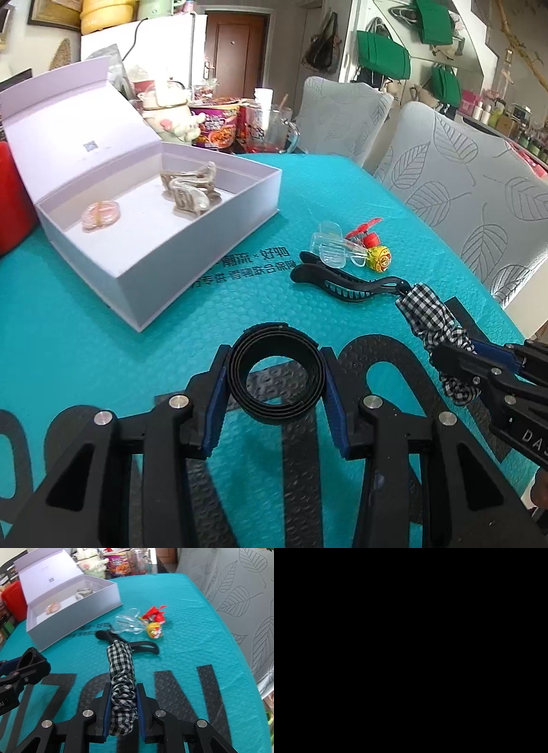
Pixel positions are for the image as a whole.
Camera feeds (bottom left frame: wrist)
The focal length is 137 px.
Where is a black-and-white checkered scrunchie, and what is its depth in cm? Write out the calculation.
Position in the image: (121, 677)
Edges: (112, 687), (135, 686)
Size in the image = √((135 - 112)² + (687 - 686)²) = 23 px
Real size ≈ 1.9 cm
Depth = focal length · real size / size in the image = 137 · 1.9 / 23 = 11.3 cm
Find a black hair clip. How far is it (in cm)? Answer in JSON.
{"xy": [140, 647], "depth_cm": 20.1}
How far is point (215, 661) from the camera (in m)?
0.164
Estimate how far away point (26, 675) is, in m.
0.115
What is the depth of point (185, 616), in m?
0.241
